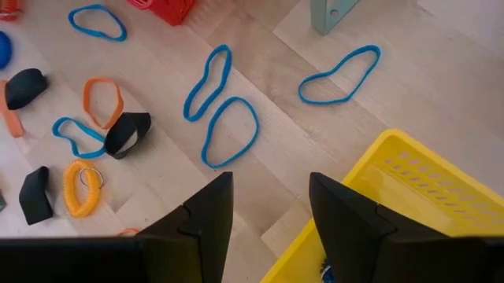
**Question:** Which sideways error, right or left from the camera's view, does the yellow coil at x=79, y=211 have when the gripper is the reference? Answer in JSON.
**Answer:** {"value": "left"}

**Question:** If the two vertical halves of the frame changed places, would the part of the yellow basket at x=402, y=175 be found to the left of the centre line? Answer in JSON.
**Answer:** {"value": "yes"}

